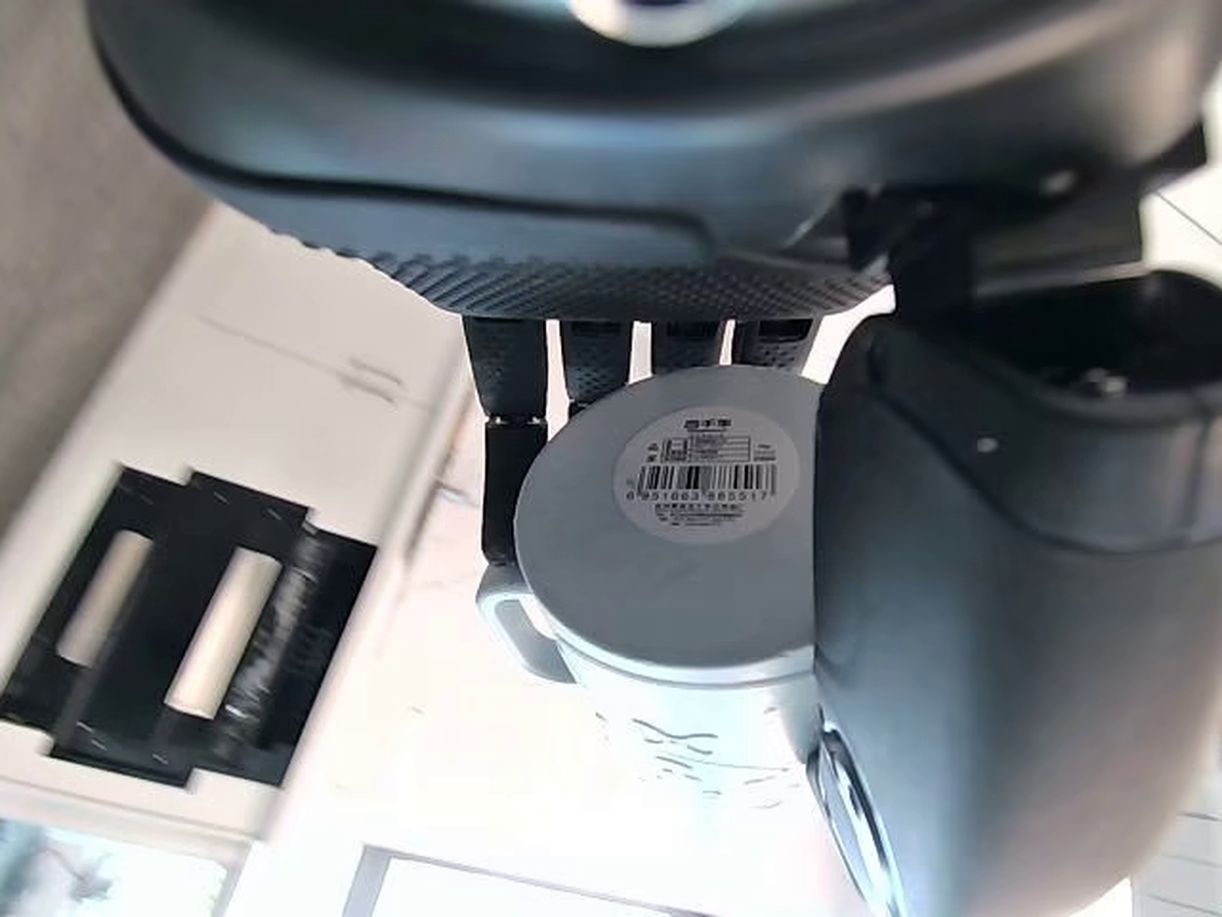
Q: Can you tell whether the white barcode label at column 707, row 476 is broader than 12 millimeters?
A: yes
